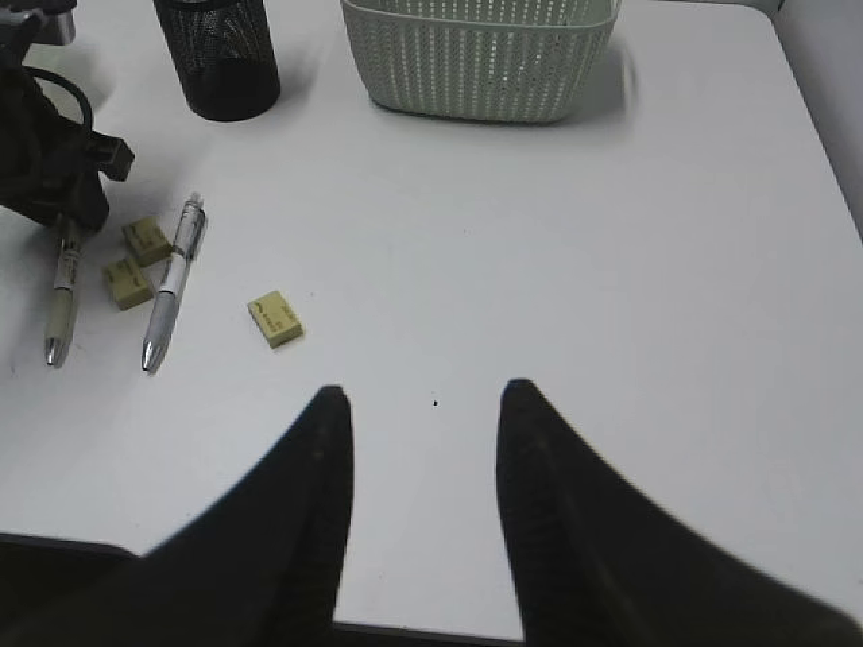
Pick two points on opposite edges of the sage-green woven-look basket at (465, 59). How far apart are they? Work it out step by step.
Physical span ≈ 17.2 cm
Opposite edges: (356, 61), (595, 61)
Apparent span = 595 - 356 = 239 px
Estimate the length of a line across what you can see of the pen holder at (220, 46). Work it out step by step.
Physical span ≈ 7.2 cm
Opposite edges: (174, 65), (270, 44)
Apparent span = sqrt((270 - 174)^2 + (65 - 44)^2) = 98 px
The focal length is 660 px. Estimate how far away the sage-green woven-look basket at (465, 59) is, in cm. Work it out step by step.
Distance = focal length * physical span / apparent span = 660 * 17.2 / 239 = 47.5 cm
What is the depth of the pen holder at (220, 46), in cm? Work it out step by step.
Distance = focal length * physical span / apparent span = 660 * 7.2 / 98 = 48.5 cm
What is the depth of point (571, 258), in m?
0.43
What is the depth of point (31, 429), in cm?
35.7
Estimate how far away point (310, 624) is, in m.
0.08
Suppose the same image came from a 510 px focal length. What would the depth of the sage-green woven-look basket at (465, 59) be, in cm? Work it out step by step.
Distance = focal length * physical span / apparent span = 510 * 17.2 / 239 = 36.7 cm
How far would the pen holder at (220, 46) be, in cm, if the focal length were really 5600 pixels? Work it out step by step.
Distance = focal length * physical span / apparent span = 5600 * 7.2 / 98 = 411.4 cm
